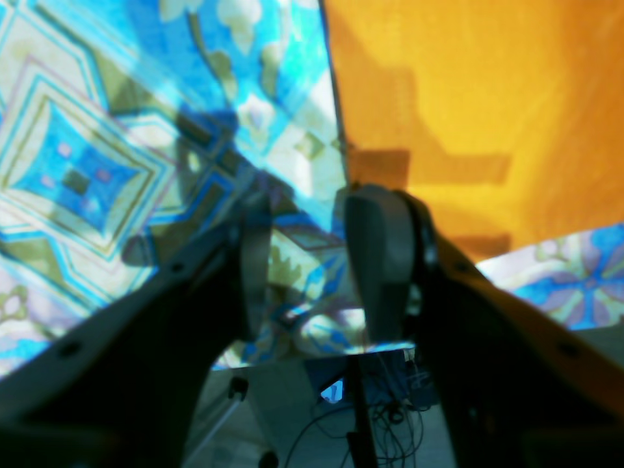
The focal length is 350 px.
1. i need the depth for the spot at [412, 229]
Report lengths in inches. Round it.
Approx. 3 in.
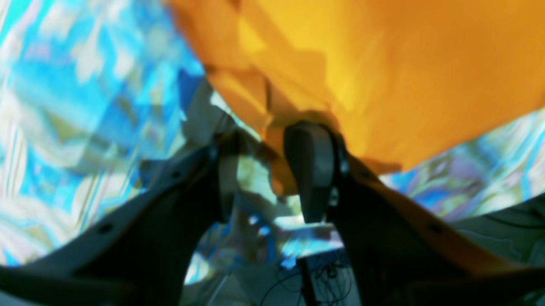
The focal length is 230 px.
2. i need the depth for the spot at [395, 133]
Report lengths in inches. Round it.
Approx. 5 in.
